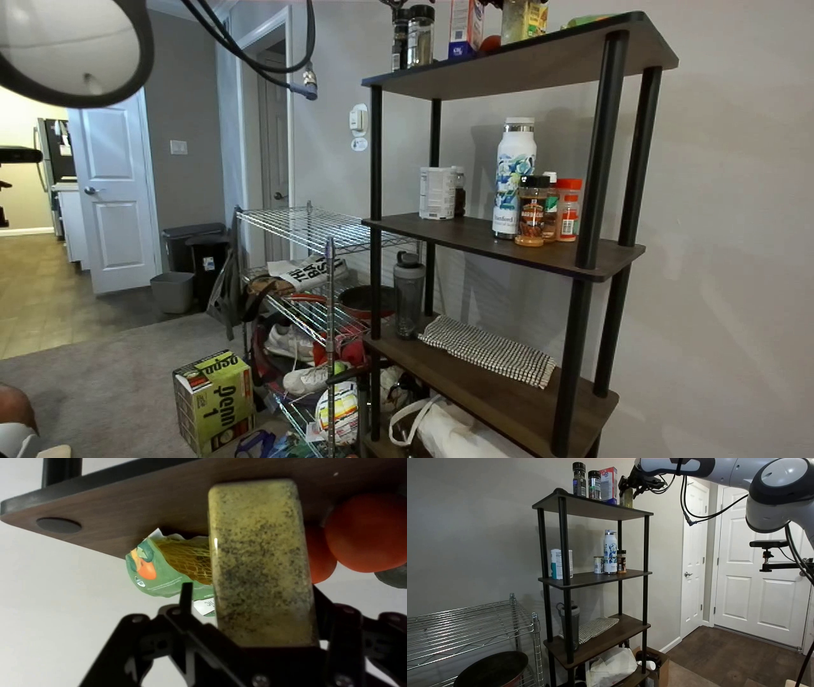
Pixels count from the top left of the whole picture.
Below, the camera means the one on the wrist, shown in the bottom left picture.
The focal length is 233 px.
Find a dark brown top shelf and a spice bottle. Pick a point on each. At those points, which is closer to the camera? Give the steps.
Dark brown top shelf: pixel (127, 512), depth ≈ 18.4 cm
Spice bottle: pixel (261, 562), depth ≈ 14.0 cm
Compare the depths: 14.0 < 18.4
Answer: spice bottle
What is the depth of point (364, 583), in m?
0.492
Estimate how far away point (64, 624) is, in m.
0.659
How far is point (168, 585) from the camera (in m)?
0.248
